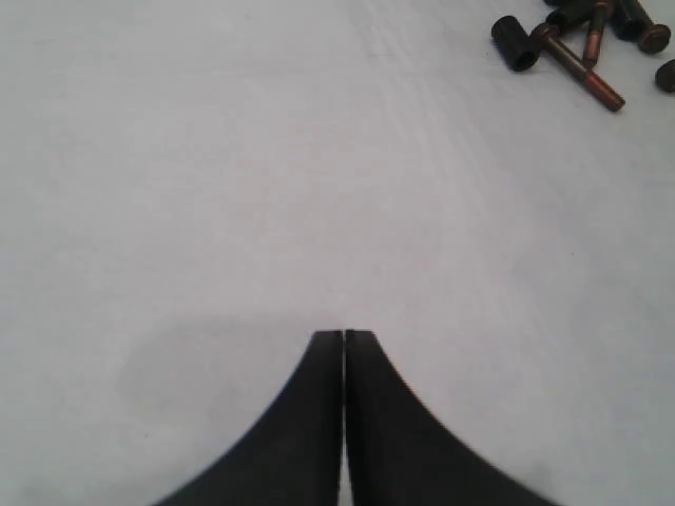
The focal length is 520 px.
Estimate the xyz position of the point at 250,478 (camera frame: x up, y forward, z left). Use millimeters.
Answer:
(-30, 64, 11)

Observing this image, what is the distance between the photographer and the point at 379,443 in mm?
73

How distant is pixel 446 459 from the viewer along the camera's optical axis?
6.8 centimetres

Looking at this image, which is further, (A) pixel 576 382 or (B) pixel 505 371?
(A) pixel 576 382

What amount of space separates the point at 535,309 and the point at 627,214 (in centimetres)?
6.7

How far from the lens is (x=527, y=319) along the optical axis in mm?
180

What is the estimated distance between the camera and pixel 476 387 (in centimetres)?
16.8

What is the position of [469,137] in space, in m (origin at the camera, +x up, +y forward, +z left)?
(0.029, 0.163, -0.041)

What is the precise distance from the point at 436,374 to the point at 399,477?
9.7 centimetres

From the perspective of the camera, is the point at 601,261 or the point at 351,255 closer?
the point at 351,255

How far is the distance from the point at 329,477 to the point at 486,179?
0.12 metres

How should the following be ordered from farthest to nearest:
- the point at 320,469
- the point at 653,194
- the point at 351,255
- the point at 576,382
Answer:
the point at 653,194 > the point at 576,382 > the point at 351,255 > the point at 320,469

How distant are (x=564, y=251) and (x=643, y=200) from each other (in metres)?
0.06

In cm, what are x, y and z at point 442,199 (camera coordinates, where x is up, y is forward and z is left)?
(0.9, 15.6, -3.1)

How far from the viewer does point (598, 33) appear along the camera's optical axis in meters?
0.19

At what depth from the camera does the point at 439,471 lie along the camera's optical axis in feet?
0.21

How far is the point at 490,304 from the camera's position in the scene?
0.17 m

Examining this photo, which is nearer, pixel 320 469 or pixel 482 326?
pixel 320 469

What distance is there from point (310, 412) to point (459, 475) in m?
0.03

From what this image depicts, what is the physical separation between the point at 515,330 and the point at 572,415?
0.05 m

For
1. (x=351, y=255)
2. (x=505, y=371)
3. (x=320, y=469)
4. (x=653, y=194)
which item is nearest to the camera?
(x=320, y=469)

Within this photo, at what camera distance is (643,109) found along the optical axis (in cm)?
21.6

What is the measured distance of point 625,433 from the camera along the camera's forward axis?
224 millimetres
